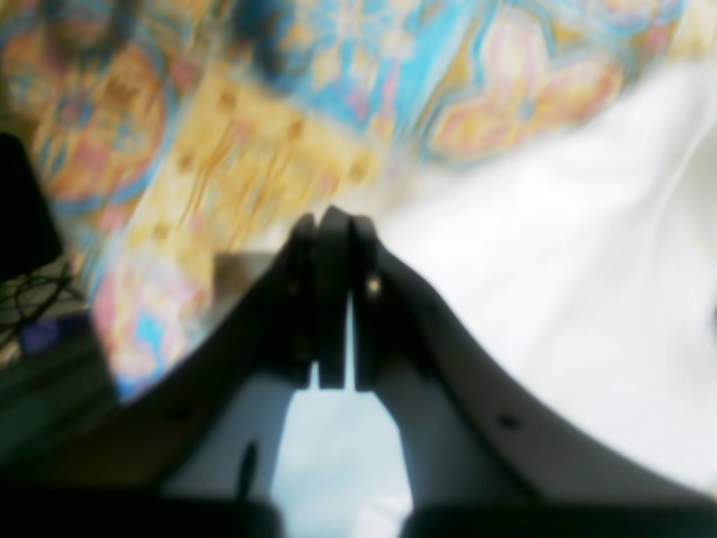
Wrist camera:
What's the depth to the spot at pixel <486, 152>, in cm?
Around 18.8 centimetres.

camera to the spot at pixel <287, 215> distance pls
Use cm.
Roughly 18.5 centimetres.

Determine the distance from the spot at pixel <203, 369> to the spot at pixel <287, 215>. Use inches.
Around 5.0 inches.

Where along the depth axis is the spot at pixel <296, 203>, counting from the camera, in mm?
It's roughly 185 millimetres from the lens.

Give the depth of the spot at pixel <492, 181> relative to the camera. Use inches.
I'd say 7.4 inches.

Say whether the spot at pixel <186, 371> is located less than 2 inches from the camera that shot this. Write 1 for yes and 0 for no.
0

